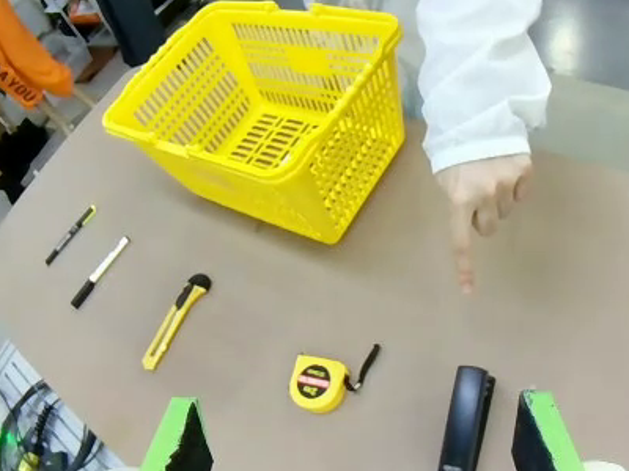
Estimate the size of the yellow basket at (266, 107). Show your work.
True size ≈ 29.8 cm
Opposite edges: (208, 198), (333, 9)
Size in the image = √((333 − 208)² + (198 − 9)²) = 227 px
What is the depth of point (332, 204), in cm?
64.1
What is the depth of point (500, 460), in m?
0.51
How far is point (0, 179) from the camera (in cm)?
237.0
